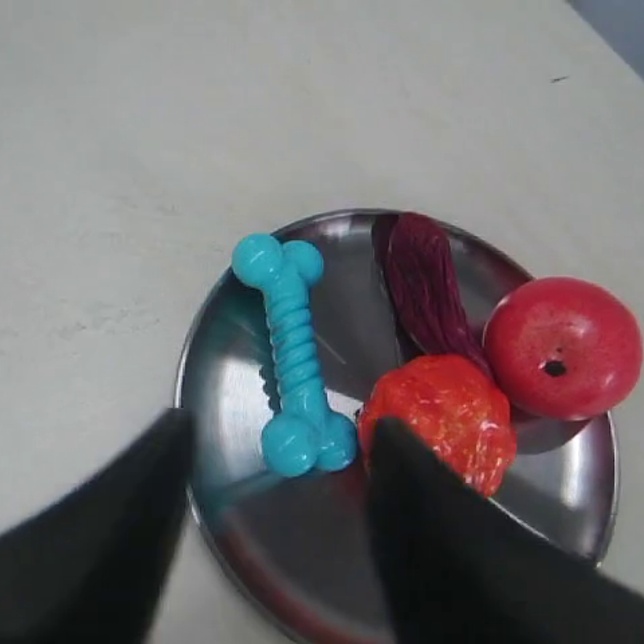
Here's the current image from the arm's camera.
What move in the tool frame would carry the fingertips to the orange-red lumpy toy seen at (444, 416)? right 3.5 inches, down 3.9 inches, forward 7.4 inches
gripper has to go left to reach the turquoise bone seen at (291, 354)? no
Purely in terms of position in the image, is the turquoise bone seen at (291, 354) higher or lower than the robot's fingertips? higher
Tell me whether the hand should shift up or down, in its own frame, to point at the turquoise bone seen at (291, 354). down
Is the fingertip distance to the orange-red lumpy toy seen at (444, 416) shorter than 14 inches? yes
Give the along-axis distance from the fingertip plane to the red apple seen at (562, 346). 8.7 inches
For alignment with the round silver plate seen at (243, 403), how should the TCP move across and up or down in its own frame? left 0.5 inches, down 4.5 inches
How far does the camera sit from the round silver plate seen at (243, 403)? 14.6 inches
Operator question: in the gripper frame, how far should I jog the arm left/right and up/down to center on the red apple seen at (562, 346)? right 6.3 inches, down 3.1 inches
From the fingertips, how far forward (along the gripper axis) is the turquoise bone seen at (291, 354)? 8.8 inches
